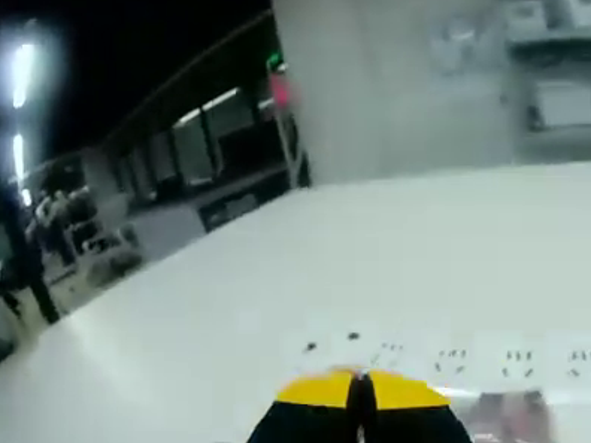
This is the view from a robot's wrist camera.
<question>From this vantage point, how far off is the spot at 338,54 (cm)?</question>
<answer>242.4 centimeters.</answer>
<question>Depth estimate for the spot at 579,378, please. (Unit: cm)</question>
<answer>10.5 centimeters.</answer>
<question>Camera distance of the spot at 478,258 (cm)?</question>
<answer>27.9 centimeters.</answer>
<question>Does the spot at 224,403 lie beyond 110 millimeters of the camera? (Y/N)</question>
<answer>Y.</answer>
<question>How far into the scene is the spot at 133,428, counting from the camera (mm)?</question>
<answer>179 millimeters.</answer>
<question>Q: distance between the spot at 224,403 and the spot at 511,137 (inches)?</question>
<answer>106.3 inches.</answer>
